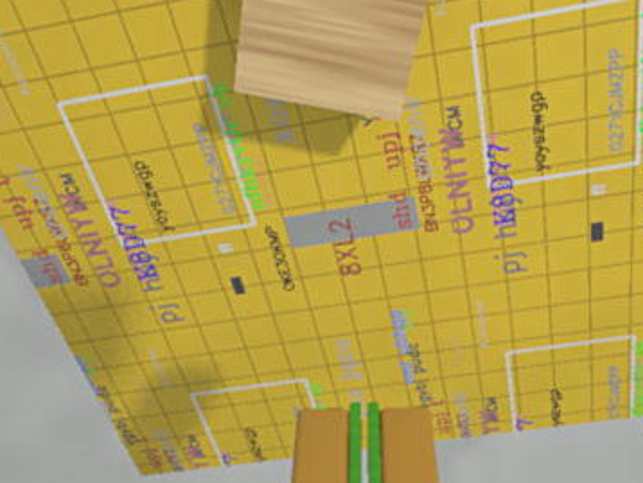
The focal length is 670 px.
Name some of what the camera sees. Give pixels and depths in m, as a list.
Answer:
- cube (333, 4): 0.191 m

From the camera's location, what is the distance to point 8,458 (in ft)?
5.409

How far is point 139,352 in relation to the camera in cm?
34.3

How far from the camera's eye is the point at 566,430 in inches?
58.57

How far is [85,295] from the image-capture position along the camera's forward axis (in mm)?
325

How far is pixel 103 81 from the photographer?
0.265 meters

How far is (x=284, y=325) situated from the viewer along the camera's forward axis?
32.8 centimetres

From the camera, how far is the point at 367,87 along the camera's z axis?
0.204m
